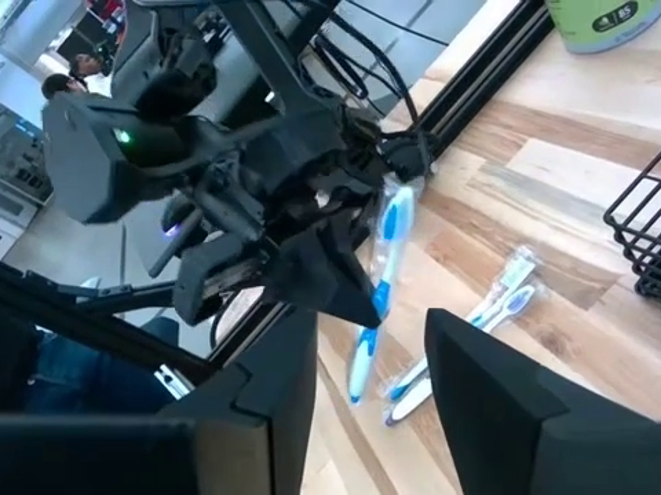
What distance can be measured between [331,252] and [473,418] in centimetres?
22.8

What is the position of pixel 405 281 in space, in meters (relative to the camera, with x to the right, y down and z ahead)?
(0.086, 0.039, 0.514)

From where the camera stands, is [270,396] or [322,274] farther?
[322,274]

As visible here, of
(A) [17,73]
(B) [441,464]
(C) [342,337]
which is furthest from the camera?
(A) [17,73]

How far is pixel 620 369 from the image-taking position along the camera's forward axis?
1.060 ft

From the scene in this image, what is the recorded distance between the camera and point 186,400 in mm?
63

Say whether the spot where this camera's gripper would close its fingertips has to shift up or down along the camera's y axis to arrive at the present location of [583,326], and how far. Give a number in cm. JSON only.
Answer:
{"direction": "down", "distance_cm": 4.4}

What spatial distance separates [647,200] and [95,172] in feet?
1.20

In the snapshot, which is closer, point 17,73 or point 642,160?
point 642,160

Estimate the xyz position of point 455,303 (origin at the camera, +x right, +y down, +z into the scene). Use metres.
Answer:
(0.126, 0.056, 0.452)

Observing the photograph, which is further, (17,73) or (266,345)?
(17,73)

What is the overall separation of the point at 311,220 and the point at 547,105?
1.188 feet

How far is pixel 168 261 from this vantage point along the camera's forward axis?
90.5 cm

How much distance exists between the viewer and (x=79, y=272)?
398.6 centimetres

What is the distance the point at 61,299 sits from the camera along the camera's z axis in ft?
1.59

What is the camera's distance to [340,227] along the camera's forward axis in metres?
0.31

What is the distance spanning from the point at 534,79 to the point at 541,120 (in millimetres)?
79

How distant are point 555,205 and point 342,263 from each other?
0.25 metres

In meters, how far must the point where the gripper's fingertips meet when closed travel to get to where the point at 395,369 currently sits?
0.37

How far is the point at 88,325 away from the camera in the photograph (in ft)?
1.66

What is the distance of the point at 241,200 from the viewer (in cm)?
29.4

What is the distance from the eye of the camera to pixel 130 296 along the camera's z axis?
517mm

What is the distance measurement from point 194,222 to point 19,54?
5.11 m

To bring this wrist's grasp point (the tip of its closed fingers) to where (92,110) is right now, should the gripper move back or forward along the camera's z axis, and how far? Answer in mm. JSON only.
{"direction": "forward", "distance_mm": 151}

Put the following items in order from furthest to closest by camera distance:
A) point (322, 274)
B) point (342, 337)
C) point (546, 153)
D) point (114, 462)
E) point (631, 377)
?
point (342, 337)
point (546, 153)
point (631, 377)
point (322, 274)
point (114, 462)

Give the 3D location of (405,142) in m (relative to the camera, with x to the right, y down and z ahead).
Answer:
(0.101, -0.142, 0.603)

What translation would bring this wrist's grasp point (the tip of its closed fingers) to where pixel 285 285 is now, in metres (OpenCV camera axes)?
(-0.040, 0.006, 0.190)
